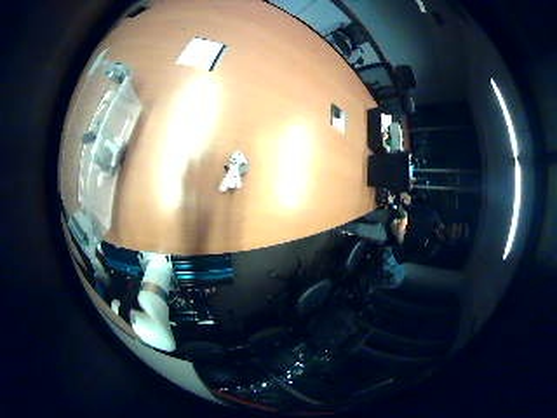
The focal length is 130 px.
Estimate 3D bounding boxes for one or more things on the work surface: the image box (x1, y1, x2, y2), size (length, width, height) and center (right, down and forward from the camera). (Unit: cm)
- white plush toy: [219, 152, 249, 193]; [12.6, 6.1, 5.0]; [-14.2, -11.1, 38.9] cm

